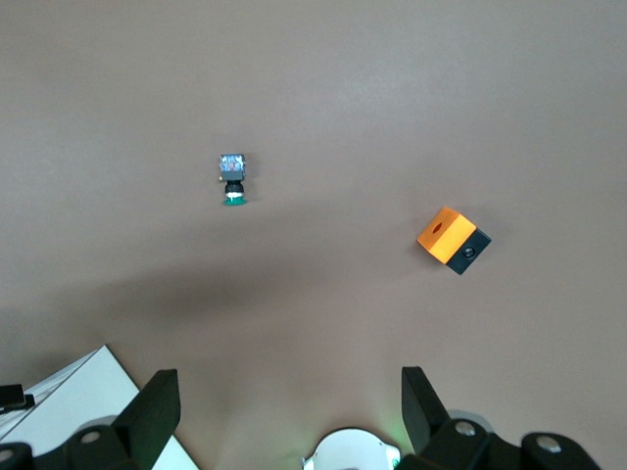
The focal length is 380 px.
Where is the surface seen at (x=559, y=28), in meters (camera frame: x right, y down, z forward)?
(0.362, -0.308, 0.557)

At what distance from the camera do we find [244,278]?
0.657 metres

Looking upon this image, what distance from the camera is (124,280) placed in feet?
2.168

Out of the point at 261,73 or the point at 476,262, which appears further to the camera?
the point at 476,262

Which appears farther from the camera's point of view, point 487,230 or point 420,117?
point 487,230

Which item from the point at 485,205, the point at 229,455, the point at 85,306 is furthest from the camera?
the point at 229,455

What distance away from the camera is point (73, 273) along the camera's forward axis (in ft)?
2.162

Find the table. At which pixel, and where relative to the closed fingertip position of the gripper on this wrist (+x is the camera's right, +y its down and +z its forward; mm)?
(392, 98), offset (129, -274, 421)

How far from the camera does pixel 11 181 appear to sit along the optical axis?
2.042 ft

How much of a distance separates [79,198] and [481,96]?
66.9cm

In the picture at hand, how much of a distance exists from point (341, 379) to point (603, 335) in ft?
1.572

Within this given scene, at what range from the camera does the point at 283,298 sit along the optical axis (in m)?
0.666

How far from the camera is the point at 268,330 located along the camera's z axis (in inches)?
26.79

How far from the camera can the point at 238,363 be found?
69.7cm

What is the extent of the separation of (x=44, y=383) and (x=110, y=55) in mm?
569

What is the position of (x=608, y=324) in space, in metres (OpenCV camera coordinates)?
(0.523, 0.157, 0.670)

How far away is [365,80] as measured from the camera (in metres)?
0.579

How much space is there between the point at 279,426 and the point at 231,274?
31.9 centimetres
